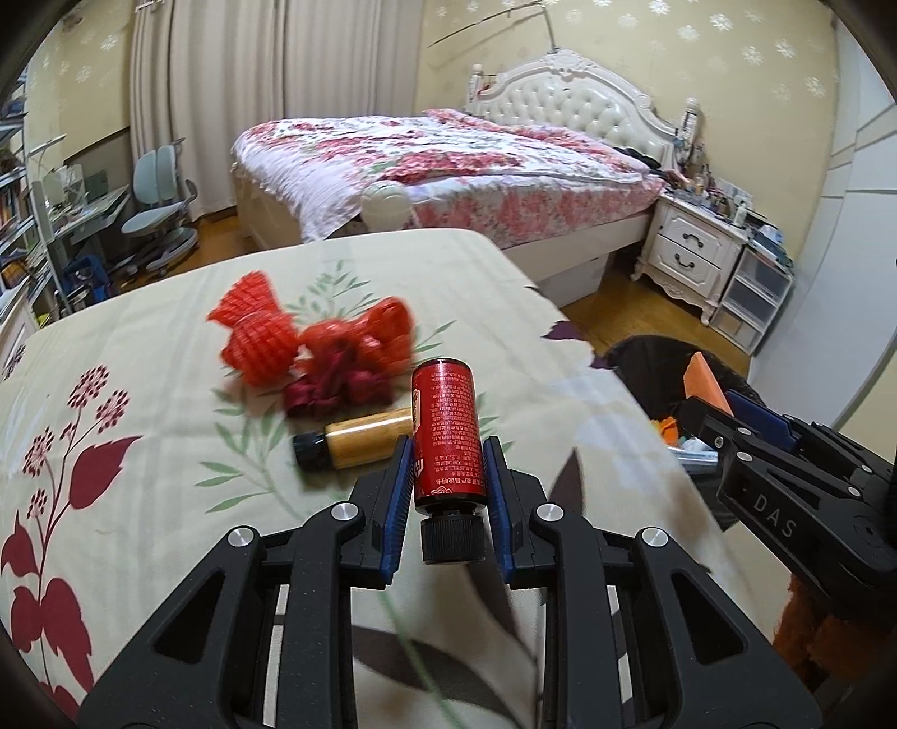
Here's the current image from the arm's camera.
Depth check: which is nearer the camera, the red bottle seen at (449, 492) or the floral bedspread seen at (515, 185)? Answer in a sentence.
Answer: Looking at the red bottle seen at (449, 492) and the floral bedspread seen at (515, 185), what sits nearer the lens is the red bottle.
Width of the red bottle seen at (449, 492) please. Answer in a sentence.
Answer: The estimated width of the red bottle seen at (449, 492) is 21mm.
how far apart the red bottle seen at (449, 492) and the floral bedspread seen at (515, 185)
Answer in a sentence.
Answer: The vector from the red bottle seen at (449, 492) to the floral bedspread seen at (515, 185) has a length of 862mm.
